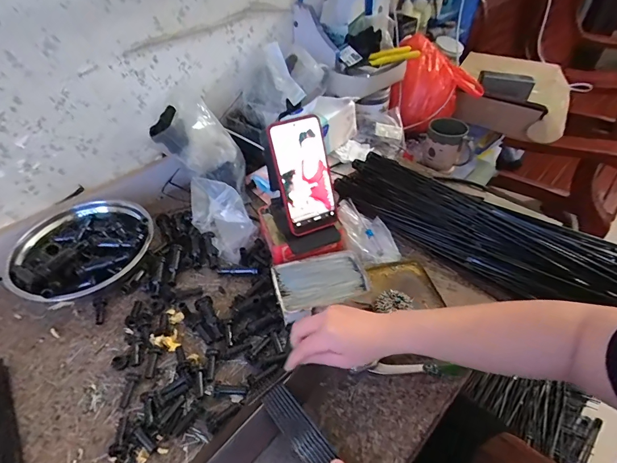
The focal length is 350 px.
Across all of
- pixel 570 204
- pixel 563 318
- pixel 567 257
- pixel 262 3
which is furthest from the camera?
pixel 570 204

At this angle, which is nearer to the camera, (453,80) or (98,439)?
(98,439)

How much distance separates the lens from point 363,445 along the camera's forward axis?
38.1 cm

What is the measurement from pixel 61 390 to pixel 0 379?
8.2 centimetres

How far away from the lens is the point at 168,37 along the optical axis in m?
0.630

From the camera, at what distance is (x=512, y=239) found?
1.734 ft

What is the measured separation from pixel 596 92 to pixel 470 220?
1420 mm

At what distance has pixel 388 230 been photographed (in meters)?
0.582

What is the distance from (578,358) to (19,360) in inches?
25.70

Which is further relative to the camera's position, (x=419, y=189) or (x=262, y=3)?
(x=262, y=3)

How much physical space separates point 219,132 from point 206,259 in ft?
0.738

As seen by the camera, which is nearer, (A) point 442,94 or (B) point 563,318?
(B) point 563,318

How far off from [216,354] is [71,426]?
0.566ft

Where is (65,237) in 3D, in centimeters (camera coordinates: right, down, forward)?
(-38.9, 1.0, 56.3)

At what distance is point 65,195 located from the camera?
631 millimetres

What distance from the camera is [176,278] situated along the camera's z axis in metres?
0.546

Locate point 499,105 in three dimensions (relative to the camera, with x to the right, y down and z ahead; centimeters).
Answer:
(49.2, -32.5, 90.8)

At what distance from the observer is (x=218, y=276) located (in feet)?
1.810

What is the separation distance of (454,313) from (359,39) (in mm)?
698

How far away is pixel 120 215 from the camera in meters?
0.603

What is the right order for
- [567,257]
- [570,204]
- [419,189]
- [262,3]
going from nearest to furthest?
1. [567,257]
2. [419,189]
3. [262,3]
4. [570,204]

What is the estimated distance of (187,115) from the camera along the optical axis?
58.3 cm

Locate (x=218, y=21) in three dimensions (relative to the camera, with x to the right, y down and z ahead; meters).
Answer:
(-0.176, -0.408, 0.686)
